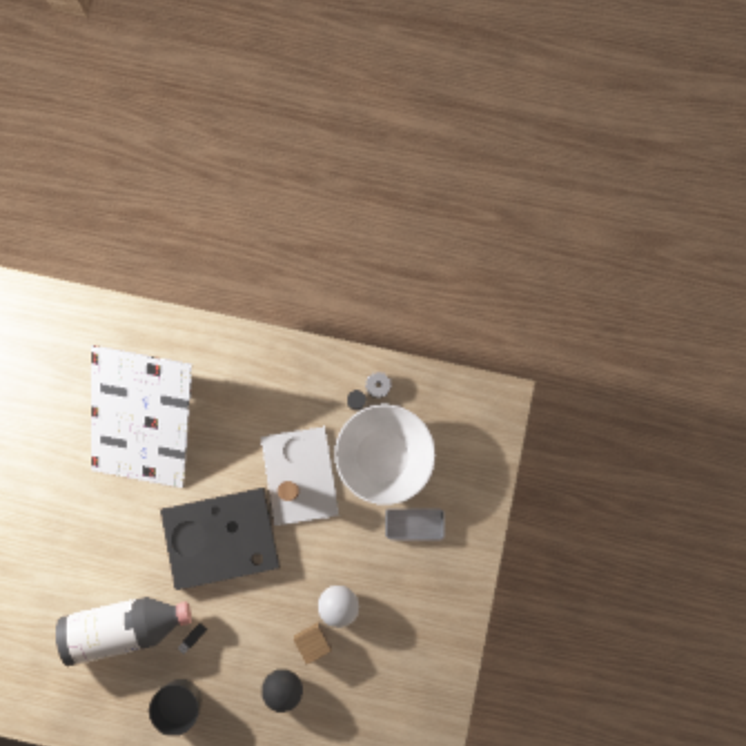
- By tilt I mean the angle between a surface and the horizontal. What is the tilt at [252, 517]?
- ~0°
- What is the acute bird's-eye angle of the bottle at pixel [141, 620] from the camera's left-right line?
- ~13°
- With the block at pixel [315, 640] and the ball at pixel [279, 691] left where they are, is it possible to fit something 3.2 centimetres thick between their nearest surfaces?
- no
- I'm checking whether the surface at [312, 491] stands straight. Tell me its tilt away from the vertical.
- ~90°
